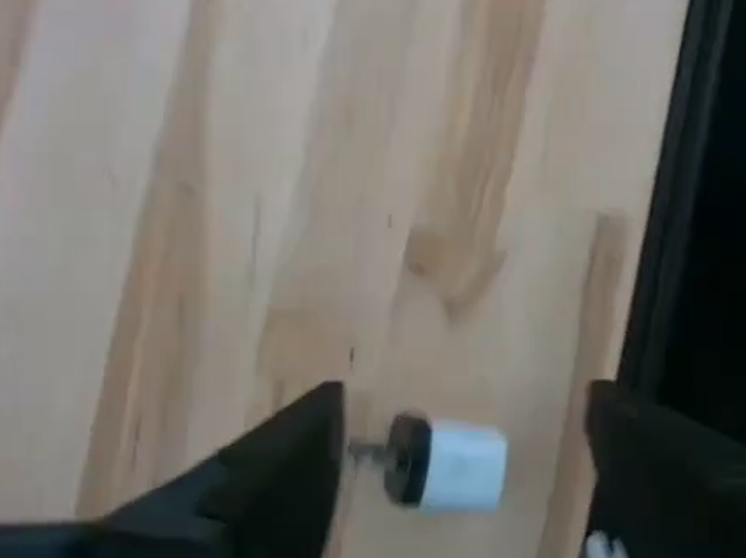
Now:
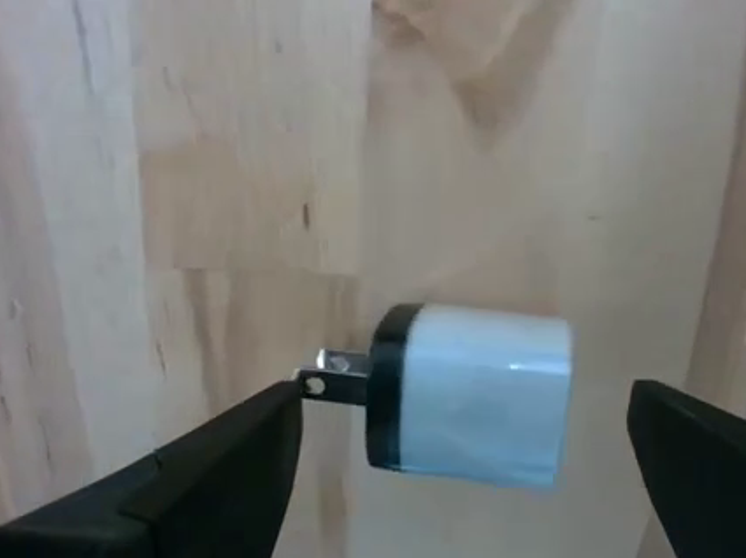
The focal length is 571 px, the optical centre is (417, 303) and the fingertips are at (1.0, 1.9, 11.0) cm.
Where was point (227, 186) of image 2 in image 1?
[311, 335]
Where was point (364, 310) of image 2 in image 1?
[376, 413]
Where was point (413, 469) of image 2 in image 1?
[429, 504]
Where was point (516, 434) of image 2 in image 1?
[478, 486]
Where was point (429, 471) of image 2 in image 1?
[438, 505]
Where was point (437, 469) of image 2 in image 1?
[442, 503]
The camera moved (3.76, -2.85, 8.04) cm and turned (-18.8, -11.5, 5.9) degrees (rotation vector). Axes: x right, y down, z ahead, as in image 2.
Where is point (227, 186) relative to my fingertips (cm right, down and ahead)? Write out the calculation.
Match in image 1: (311, 335)
Lens distortion: small
With the camera's turn undone = (311, 335) rotated by (18.8, 11.5, -5.9) degrees = (420, 150)
Disparity in x = 420 - 227 = 193 px
Pixels from centre = 420 - 417 = 3 px
Depth = (focal length * move right - pixels from centre * move ahead) / disparity = (571 * 3.76 - 3 * 8.04) / 193 = (2146.96 - 24.12) / 193 = 2122.84 / 193 = 11.0 cm
Right of the camera = (x - centre x) * depth / focal length = (227 - 417) * 11.0 / 571 = -3.7 cm
Down from the camera = (y - centre y) * depth / focal length = (186 - 303) * 11.0 / 571 = -2.3 cm
From the fingertips = (right, down, depth) - fingertips = (-3.7, -2.3, 11.0) - (1.0, 1.9, 11.0) = (-4.7, -4.2, 0.0) cm
If I closed now, would that point be between the fingertips? no
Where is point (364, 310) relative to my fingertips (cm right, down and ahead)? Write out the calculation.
Match in image 1: (376, 413)
Lens distortion: small
With the camera's turn undone = (376, 413) rotated by (18.8, 11.5, -5.9) degrees = (494, 221)
Disparity in x = 494 - 364 = 130 px
Pixels from centre = 494 - 417 = 77 px
Depth = (focal length * move right - pixels from centre * move ahead) / disparity = (571 * 3.76 - 77 * 8.04) / 130 = (2146.96 - 619.08) / 130 = 1527.88 / 130 = 11.8 cm
Right of the camera = (x - centre x) * depth / focal length = (364 - 417) * 11.8 / 571 = -1.1 cm
Down from the camera = (y - centre y) * depth / focal length = (310 - 303) * 11.8 / 571 = 0.1 cm
From the fingertips = (right, down, depth) - fingertips = (-1.1, 0.1, 11.8) - (1.0, 1.9, 11.0) = (-2.1, -1.8, 0.8) cm
If I closed now, would that point be between the fingertips? maybe
